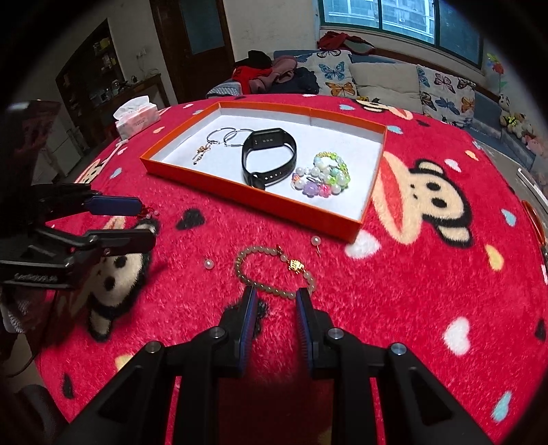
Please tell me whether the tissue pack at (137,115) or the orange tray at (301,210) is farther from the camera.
The tissue pack.

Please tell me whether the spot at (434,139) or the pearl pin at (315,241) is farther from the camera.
The spot at (434,139).

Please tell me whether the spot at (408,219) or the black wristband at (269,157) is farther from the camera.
The black wristband at (269,157).

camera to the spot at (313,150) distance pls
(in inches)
About 9.8 inches from the camera.

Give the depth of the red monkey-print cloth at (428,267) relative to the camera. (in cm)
Looks like 14.4 centimetres.

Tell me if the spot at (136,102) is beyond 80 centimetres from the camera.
no

